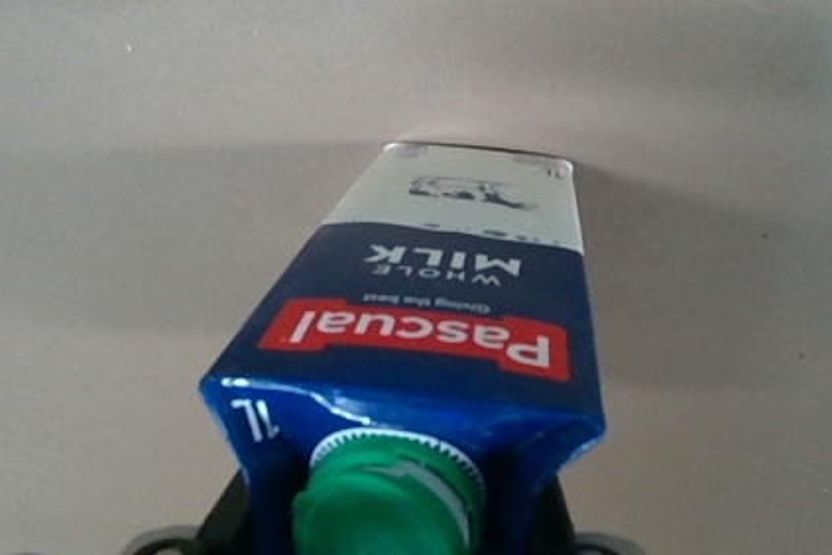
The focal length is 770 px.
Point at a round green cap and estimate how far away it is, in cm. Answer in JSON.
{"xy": [386, 514], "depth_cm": 11.5}
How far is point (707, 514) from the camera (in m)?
0.352
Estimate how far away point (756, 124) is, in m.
0.294
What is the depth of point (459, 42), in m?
0.290
